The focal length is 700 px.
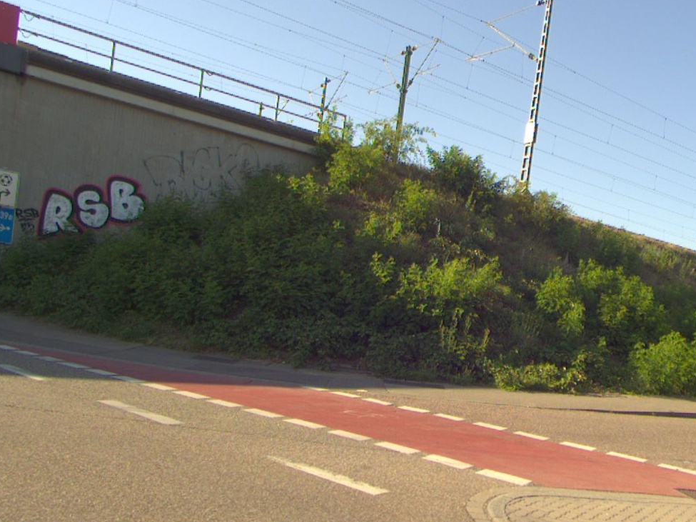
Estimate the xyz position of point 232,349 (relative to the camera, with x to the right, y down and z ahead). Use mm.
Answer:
(-2414, 1842, 15454)

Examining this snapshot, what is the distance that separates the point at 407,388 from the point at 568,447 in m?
4.78

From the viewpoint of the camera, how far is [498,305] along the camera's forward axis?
17728mm

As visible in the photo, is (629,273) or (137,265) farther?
(629,273)

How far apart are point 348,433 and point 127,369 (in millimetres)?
5302

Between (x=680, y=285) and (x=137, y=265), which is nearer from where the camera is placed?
(x=137, y=265)

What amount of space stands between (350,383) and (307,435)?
5.39m

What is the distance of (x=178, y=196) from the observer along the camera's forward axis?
23.7m

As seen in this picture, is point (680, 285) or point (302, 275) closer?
point (302, 275)

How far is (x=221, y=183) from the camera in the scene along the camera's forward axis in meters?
24.2

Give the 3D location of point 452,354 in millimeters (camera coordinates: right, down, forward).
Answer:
(2316, 1997, 15424)

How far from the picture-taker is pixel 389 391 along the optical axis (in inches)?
507

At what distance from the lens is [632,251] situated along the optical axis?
2768cm

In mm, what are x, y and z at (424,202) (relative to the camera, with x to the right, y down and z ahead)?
(2356, -1692, 21484)

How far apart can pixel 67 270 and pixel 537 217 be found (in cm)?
1590

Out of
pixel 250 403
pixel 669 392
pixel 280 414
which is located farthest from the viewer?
pixel 669 392

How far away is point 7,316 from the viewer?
57.2ft

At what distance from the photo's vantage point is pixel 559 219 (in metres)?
26.8

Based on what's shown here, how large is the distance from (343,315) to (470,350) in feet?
10.7

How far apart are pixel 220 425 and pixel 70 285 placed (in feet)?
37.6

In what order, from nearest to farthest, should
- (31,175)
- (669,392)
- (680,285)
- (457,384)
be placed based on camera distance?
1. (457,384)
2. (669,392)
3. (31,175)
4. (680,285)

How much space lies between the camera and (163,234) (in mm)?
20071

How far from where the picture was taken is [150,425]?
7.69m
